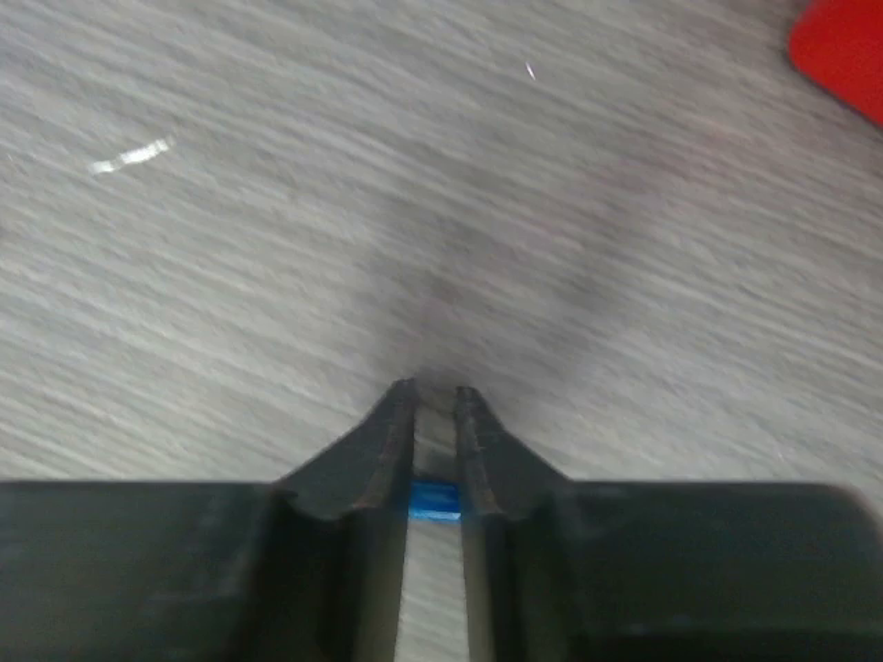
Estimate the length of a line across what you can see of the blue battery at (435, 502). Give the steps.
True size ≈ 1.0 cm
Endpoints: (435, 482), (435, 520)
Size in pixels = 520 - 482 = 38 px
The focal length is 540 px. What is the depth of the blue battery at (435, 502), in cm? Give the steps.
Distance from the camera = focal length * true size / size in pixels = 540 * 1.0 / 38 = 14.2 cm
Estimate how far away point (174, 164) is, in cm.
14.8
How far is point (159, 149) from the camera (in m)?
0.15
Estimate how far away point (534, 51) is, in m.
0.14
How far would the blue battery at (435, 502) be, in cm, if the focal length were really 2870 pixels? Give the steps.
Distance from the camera = focal length * true size / size in pixels = 2870 * 1.0 / 38 = 75.5 cm
